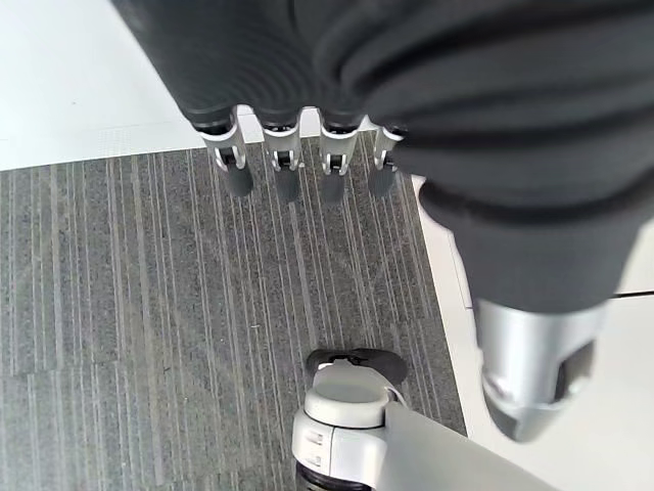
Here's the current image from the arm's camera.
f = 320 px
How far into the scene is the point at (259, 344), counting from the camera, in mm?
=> Maybe 618 mm.
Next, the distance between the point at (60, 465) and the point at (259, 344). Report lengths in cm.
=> About 40.4 cm apart.
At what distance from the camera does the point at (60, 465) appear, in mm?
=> The camera is 559 mm from the point at (60, 465).
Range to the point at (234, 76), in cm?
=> Looks like 7.3 cm.
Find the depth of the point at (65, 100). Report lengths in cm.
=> The depth is 50.2 cm.
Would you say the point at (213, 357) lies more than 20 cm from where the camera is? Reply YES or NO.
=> YES
